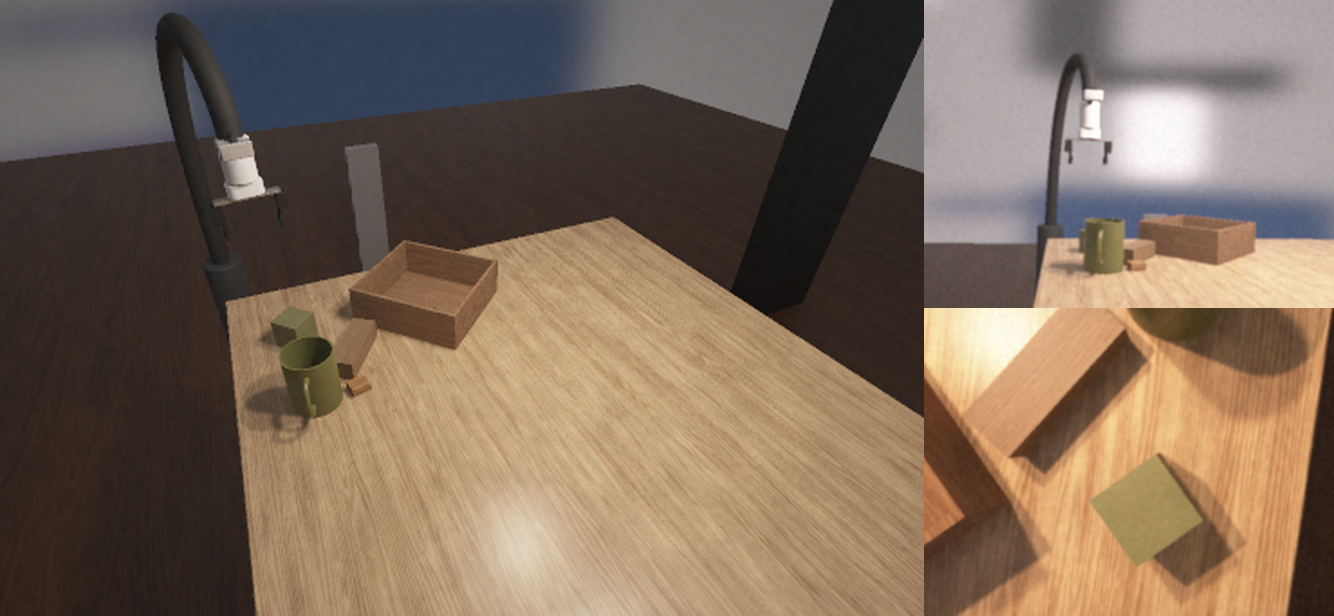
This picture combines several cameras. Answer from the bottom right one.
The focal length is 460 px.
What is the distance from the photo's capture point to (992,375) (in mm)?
409

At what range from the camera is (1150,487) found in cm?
33.6

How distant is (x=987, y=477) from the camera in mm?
401

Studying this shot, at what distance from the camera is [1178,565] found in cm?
39.5

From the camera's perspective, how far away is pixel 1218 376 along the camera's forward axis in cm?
38.5

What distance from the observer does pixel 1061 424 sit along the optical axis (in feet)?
1.322

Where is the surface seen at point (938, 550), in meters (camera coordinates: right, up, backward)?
(-0.159, -0.074, -0.415)

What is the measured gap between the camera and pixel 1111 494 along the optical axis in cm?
34.0

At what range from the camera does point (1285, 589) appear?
1.262ft

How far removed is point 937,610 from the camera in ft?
1.382
